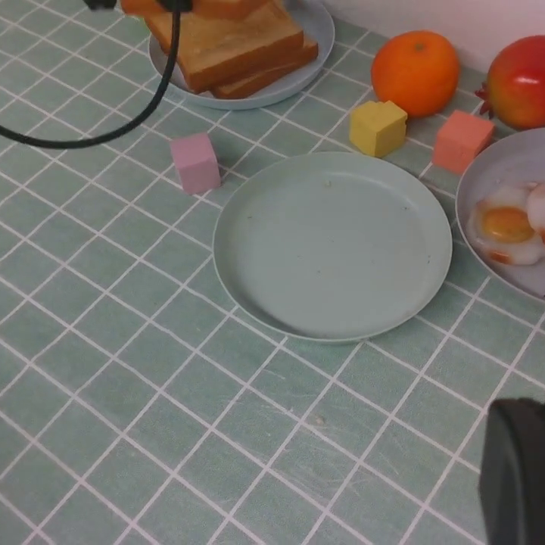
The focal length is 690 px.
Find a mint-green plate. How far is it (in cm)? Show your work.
Pixel: (331, 243)
Edges: (213, 247), (451, 247)
Size in pixels = 451 − 213 = 238 px
Physical size ≈ 18.6 cm
Distance from the camera = focal length × physical size ÷ size in pixels = 690 × 18.6 ÷ 238 = 53.9 cm
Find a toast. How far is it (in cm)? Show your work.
Pixel: (247, 85)
Edges: (220, 98), (318, 45)
Size in pixels = √((318 − 220)² + (98 − 45)²) = 111 px
Physical size ≈ 10.8 cm
Distance from the camera = focal length × physical size ÷ size in pixels = 690 × 10.8 ÷ 111 = 67.1 cm
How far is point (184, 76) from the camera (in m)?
0.634
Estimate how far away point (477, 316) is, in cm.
51.0
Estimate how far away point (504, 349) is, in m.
0.492
